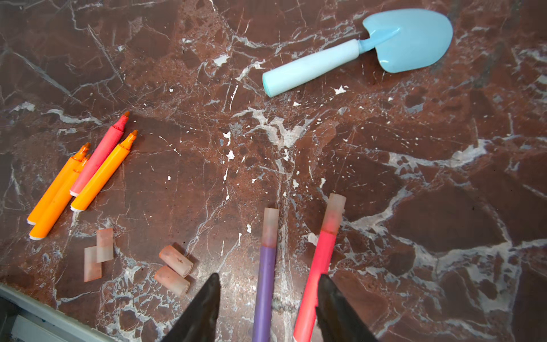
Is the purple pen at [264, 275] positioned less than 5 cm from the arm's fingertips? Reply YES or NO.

NO.

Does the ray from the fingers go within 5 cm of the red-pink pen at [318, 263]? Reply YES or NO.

NO.

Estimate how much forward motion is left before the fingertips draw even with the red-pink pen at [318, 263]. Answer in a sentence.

That'd be 6.2 cm.

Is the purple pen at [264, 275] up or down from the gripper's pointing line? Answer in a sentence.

In gripper coordinates, the vertical direction toward the purple pen at [264, 275] is down.

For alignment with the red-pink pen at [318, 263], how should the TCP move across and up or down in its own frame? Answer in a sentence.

Shift 5.0 cm to the right and 6.4 cm down.

